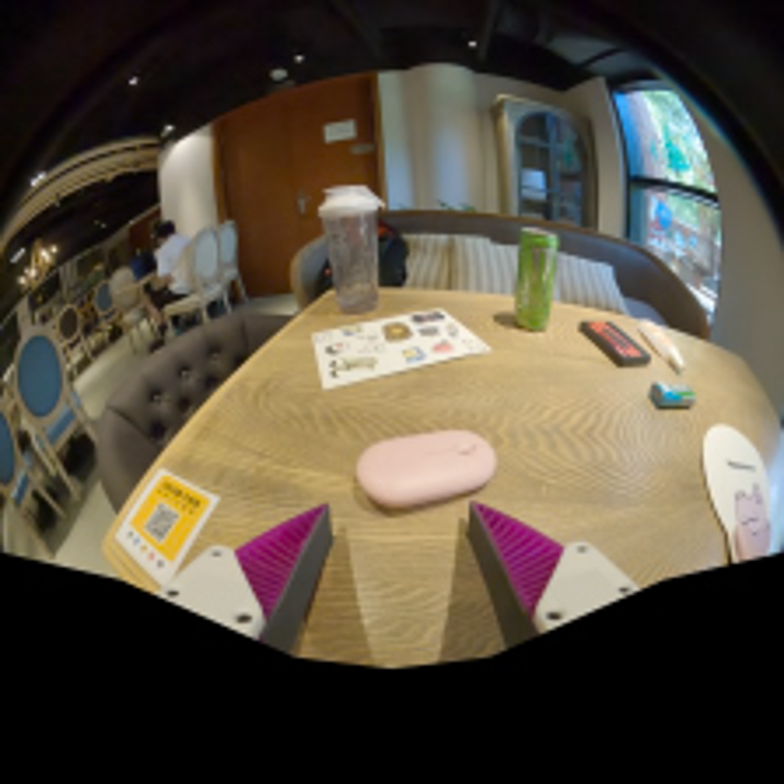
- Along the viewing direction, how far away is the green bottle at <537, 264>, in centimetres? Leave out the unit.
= 36.6
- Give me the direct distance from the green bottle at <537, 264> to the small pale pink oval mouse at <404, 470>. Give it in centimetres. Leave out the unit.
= 33.8
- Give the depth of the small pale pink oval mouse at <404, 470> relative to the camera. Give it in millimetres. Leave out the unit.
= 216
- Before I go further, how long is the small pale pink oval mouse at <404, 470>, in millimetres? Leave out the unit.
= 103
